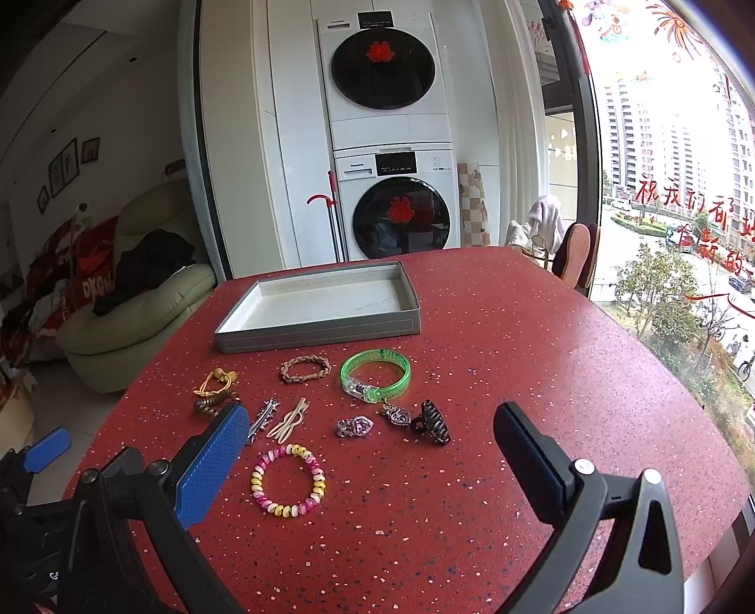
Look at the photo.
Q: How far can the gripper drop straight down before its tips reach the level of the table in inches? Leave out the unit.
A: 4.3
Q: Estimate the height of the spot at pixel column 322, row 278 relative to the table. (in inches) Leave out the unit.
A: 0.8
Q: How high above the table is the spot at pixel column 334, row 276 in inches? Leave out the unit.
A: 0.9
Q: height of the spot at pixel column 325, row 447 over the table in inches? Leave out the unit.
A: 0.0
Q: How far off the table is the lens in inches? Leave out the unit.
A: 8.1
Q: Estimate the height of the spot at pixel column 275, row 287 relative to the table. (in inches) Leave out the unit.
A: 0.7
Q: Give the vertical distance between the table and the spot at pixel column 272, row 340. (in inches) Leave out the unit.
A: 0.6
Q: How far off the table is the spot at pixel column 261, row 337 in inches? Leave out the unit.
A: 0.9
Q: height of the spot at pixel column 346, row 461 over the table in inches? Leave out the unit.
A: 0.0
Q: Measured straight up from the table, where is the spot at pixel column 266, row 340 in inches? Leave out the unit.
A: 0.7
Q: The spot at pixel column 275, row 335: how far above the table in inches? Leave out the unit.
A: 1.0
